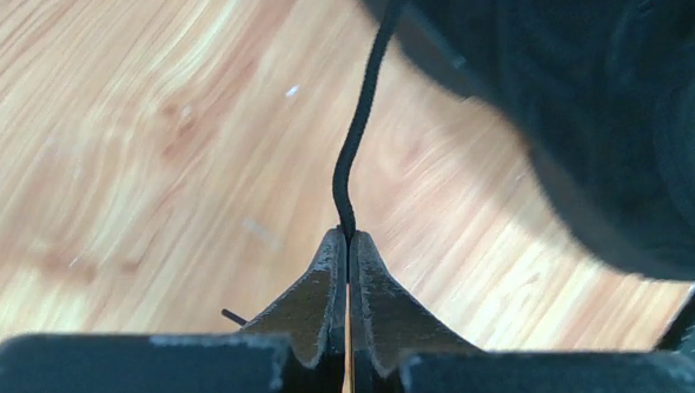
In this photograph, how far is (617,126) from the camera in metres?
0.171

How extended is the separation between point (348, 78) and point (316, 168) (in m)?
0.046

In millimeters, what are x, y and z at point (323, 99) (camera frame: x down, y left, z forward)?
(-47, 12, 245)

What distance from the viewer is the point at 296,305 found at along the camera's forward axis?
90mm

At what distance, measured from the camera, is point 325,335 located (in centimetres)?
7.7

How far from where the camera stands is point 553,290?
267mm

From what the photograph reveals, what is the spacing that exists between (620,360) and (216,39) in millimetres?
234

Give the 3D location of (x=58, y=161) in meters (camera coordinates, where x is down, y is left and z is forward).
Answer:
(-0.016, 0.137, 0.241)

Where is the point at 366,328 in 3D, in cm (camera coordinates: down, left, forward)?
(2.1, -0.3, 8.0)

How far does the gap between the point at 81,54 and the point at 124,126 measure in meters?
0.038

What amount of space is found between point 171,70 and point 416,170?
12.7cm

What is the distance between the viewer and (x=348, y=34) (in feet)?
0.791

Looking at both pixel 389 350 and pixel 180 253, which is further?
pixel 180 253

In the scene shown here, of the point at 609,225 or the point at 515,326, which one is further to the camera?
the point at 515,326

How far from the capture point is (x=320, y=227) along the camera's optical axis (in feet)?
0.833

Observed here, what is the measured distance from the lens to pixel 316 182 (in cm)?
25.1

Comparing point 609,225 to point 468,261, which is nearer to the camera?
point 609,225

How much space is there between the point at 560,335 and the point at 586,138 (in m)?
0.132

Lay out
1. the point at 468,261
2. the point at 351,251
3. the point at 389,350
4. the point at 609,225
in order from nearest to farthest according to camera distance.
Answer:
the point at 389,350
the point at 351,251
the point at 609,225
the point at 468,261

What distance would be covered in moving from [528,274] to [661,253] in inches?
2.93

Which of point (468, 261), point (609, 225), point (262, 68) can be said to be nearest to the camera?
point (609, 225)

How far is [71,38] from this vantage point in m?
0.233

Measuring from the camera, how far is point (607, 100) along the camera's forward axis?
0.169 m
